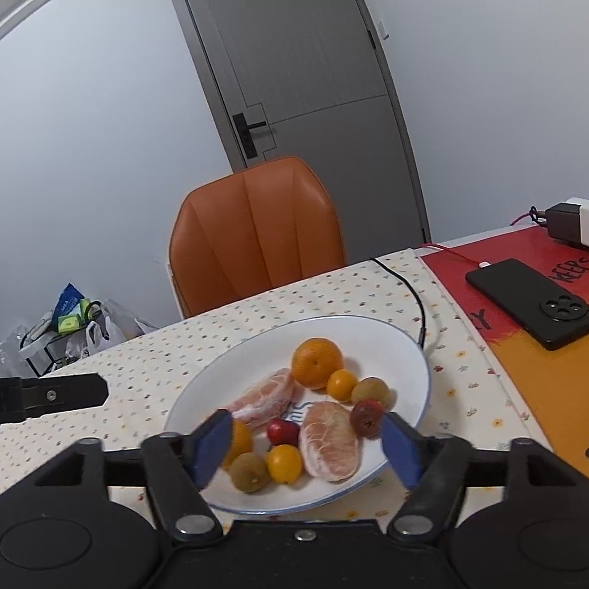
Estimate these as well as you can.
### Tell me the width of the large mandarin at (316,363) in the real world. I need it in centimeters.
About 4.4 centimeters, judging by the image.

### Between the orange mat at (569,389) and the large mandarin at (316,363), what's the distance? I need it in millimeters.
It's about 204 millimeters.

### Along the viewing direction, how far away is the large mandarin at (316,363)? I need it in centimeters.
About 29.8 centimeters.

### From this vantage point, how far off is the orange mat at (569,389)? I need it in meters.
Approximately 0.226 meters.

